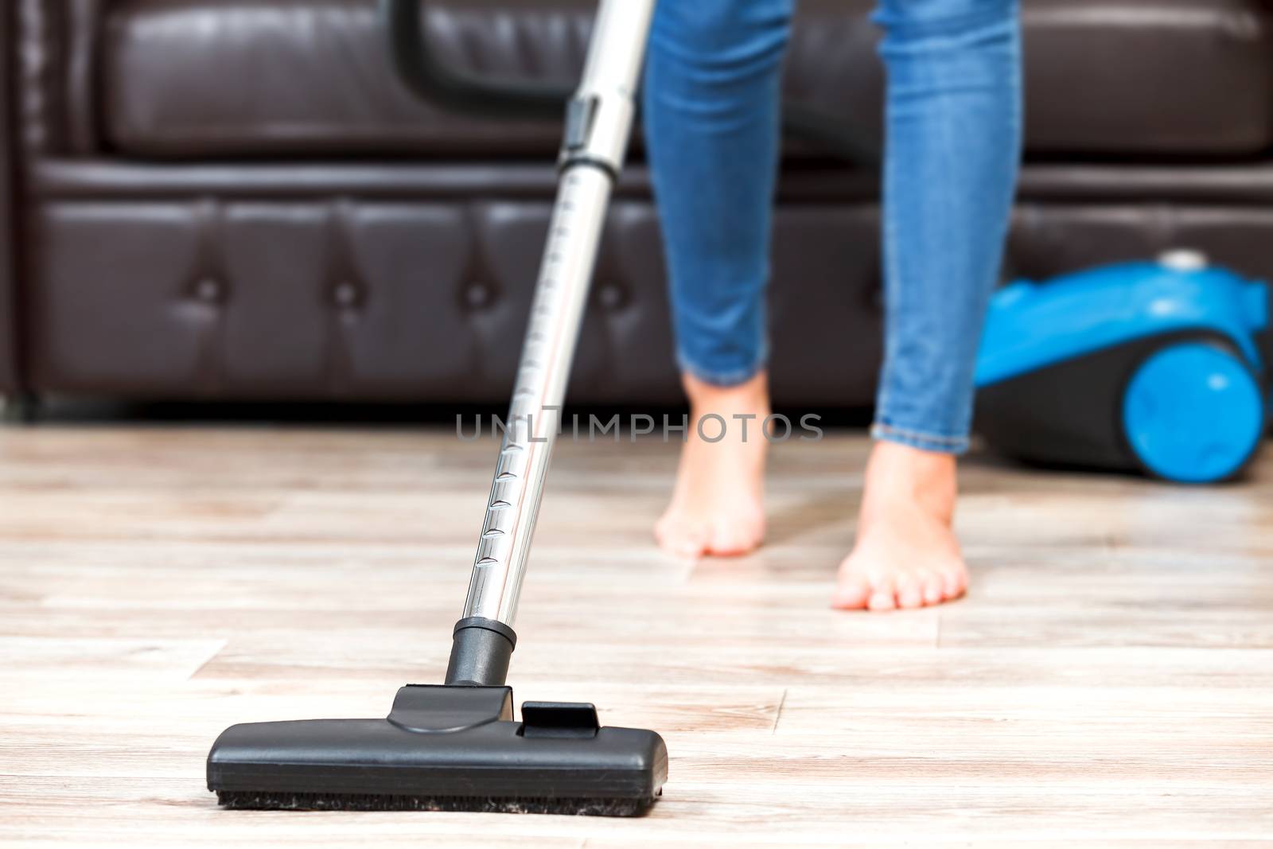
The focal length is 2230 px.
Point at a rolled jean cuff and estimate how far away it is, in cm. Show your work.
Pixel: (920, 439)
Endpoints: (871, 430), (967, 447)
Apparent size = √((967 − 871)² + (447 − 430)²) = 97 px
Physical size ≈ 8.6 cm
Distance from the camera = focal length × physical size / apparent size = 2230 × 8.6 / 97 = 197.7 cm
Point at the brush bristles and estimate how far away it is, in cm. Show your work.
Pixel: (426, 802)
Endpoints: (216, 798), (648, 806)
Apparent size = √((648 − 216)² + (806 − 798)²) = 432 px
Physical size ≈ 28.9 cm
Distance from the camera = focal length × physical size / apparent size = 2230 × 28.9 / 432 = 149.2 cm
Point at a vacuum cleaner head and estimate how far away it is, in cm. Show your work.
Pixel: (445, 757)
Endpoints: (208, 761), (666, 757)
Apparent size = √((666 − 208)² + (761 − 757)²) = 458 px
Physical size ≈ 30.3 cm
Distance from the camera = focal length × physical size / apparent size = 2230 × 30.3 / 458 = 147.5 cm
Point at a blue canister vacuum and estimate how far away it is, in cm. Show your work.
Pixel: (1130, 368)
Endpoints: (977, 375), (1264, 365)
Apparent size = √((1264 − 977)² + (375 − 365)²) = 287 px
Physical size ≈ 31.0 cm
Distance from the camera = focal length × physical size / apparent size = 2230 × 31.0 / 287 = 240.9 cm
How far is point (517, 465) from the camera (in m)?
1.637
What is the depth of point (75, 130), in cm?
273.2
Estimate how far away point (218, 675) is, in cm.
175.2
